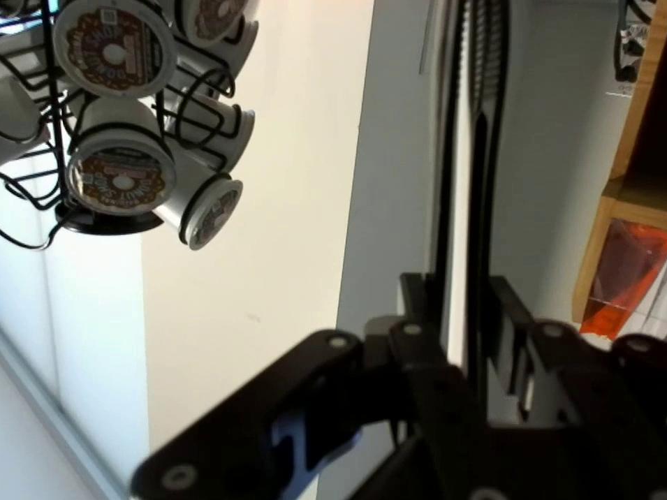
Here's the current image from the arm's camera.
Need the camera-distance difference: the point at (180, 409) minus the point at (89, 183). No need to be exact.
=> roughly 98cm
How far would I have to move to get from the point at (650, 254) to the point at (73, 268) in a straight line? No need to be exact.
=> roughly 182cm
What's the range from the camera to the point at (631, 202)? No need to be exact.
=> roughly 24cm
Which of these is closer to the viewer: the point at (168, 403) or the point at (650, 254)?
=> the point at (650, 254)
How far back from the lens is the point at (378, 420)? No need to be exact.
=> roughly 12cm
